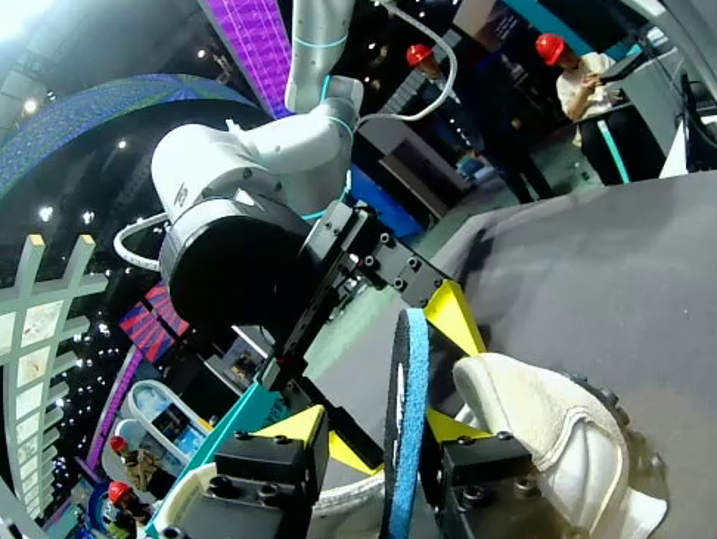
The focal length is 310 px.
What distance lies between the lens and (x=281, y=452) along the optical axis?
0.073 meters

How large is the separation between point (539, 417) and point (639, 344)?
0.142 meters

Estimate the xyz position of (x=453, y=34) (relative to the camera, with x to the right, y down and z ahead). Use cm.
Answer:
(149.2, -408.9, 406.5)

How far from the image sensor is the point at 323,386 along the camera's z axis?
761 millimetres

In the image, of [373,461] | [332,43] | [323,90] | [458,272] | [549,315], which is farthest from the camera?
[458,272]

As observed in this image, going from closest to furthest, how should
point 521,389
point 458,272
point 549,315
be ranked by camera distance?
point 521,389, point 549,315, point 458,272

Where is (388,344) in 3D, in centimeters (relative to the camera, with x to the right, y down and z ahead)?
(5.8, 14.7, 59.7)

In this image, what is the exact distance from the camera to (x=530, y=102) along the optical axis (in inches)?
144.17

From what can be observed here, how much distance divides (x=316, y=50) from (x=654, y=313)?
533 millimetres

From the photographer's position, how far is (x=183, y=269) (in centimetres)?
13.4

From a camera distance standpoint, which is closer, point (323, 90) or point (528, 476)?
point (528, 476)

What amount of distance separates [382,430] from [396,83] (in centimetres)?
656.3

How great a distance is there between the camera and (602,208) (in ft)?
0.935

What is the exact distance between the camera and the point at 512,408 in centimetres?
8.0

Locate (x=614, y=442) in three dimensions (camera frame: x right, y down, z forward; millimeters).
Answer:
(84, 56, 65)

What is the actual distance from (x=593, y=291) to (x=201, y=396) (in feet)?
22.710

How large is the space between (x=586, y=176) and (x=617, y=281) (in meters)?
2.483

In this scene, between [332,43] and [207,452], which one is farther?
[207,452]

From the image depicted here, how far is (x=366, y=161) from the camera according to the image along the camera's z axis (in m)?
5.968

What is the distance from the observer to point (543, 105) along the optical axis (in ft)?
11.692

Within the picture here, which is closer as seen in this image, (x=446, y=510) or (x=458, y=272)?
(x=446, y=510)

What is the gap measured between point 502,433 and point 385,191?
20.192 feet

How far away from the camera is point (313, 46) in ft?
1.299
